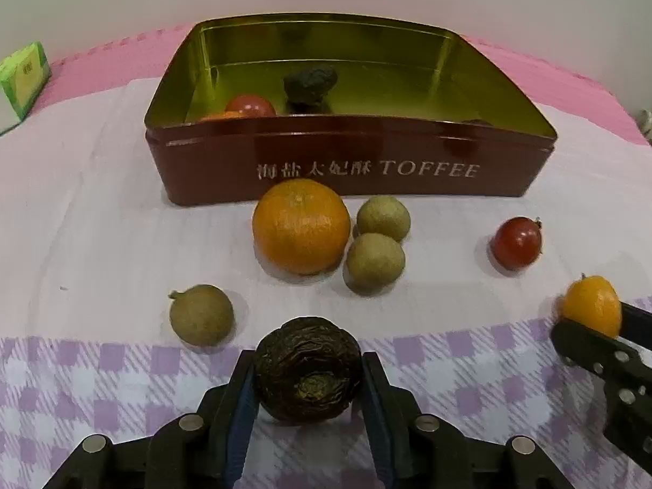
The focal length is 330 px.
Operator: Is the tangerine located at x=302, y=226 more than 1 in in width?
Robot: Yes
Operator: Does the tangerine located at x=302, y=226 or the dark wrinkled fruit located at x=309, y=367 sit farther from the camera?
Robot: The tangerine.
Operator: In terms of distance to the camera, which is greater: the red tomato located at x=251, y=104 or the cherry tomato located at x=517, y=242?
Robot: The red tomato is further away.
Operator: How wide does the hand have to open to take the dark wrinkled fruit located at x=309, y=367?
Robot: About 1.4 in, judging by the image.
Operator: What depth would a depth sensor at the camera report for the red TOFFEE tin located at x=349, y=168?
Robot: About 6.2 in.
